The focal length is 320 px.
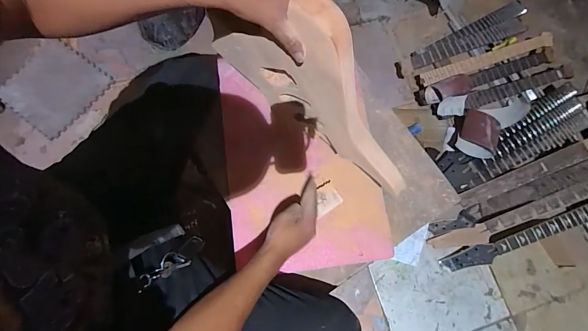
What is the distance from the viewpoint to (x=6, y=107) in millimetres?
1133

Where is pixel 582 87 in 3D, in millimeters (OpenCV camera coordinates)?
(1204, -327, 1343)

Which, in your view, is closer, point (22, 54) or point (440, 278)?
point (440, 278)

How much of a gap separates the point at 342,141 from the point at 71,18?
15.62 inches

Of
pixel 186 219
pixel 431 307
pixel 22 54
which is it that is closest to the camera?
pixel 186 219

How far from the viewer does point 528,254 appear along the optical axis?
43.59 inches

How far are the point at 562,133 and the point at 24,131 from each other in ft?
6.188

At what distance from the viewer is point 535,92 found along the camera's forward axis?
1187mm

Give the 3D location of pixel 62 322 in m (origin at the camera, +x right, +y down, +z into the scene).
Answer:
(-0.226, 0.153, 0.314)

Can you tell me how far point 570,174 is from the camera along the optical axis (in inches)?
42.31

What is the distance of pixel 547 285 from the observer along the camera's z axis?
3.513 ft

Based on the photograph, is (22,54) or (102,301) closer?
(102,301)

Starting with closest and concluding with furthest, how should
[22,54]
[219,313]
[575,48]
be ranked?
[219,313] < [22,54] < [575,48]

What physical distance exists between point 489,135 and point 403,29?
0.578m

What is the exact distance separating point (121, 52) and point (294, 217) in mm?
1088

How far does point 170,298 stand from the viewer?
48.9 centimetres

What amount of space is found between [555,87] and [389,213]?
981 mm

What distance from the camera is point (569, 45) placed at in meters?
1.357

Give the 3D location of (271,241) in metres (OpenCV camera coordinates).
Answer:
(-0.038, 0.128, 0.540)

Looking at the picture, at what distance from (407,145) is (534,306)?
2.619 feet

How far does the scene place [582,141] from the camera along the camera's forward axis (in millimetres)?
1119

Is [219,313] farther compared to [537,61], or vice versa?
[537,61]

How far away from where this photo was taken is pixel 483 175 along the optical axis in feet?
3.570
